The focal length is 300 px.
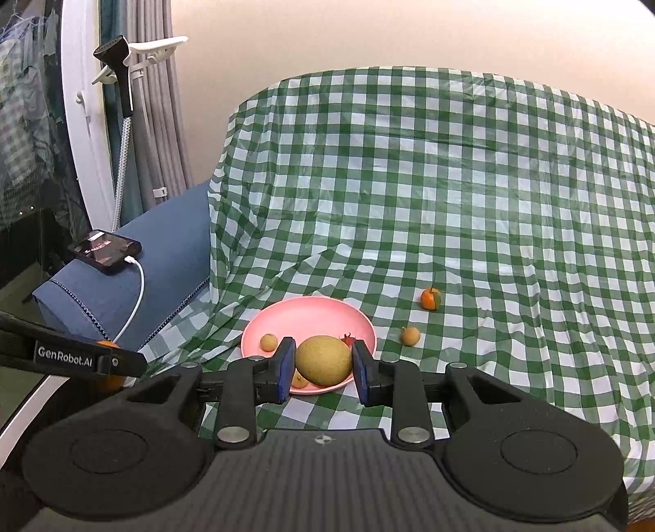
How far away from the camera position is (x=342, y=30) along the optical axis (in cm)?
69.3

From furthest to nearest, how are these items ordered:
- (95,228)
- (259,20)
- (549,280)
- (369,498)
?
(95,228) → (259,20) → (549,280) → (369,498)

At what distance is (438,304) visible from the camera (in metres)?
0.504

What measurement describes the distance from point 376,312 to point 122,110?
3.041ft

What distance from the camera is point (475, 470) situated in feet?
0.140

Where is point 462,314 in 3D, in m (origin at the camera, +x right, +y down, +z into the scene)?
(0.238, 0.069, 0.494)

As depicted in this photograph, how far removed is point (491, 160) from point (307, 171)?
457 mm

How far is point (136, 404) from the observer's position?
0.061 meters

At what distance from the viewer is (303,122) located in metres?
0.715

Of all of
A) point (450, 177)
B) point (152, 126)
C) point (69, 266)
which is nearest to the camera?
point (69, 266)

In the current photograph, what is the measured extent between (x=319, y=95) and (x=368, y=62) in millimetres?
209

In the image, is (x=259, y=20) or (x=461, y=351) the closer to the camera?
(x=461, y=351)

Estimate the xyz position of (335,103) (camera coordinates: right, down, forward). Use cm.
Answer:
(2.6, -43.1, 68.6)

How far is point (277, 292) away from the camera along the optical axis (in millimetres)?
569

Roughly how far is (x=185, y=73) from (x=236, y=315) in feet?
3.255

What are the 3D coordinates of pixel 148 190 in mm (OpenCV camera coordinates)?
(-584, -276, 862)

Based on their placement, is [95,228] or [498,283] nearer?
[498,283]

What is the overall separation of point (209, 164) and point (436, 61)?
0.883 meters

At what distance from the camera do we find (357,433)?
5.9cm

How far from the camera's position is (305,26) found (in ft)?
2.332

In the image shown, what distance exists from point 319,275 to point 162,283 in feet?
0.990

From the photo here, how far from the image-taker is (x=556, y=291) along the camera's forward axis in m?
0.498
